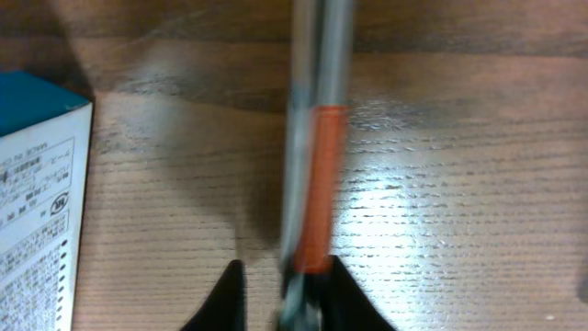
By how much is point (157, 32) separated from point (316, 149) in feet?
0.163

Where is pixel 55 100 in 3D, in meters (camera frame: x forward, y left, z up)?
(0.073, 0.060, 0.016)

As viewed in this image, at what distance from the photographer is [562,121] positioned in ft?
0.253

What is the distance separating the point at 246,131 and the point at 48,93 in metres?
0.050

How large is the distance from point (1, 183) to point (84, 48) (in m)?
0.037

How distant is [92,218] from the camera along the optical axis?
0.101 meters

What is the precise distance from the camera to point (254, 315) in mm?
122

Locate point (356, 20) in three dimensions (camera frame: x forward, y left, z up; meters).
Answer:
(0.069, -0.014, 0.034)

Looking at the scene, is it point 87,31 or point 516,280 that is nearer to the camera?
point 87,31

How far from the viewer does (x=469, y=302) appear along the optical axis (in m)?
0.111

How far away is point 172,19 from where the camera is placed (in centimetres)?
7.1

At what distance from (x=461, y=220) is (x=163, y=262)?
0.105m

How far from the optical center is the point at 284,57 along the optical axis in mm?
73

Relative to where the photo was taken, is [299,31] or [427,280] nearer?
[299,31]

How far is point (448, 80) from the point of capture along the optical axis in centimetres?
7.4

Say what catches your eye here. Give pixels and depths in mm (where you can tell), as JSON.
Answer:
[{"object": "orange band", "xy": [319, 185]}, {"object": "small blue-and-white cardboard box", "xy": [37, 202], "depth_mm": 72}]

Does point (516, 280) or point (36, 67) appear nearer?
point (36, 67)

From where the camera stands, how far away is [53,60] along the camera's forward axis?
3.02 inches
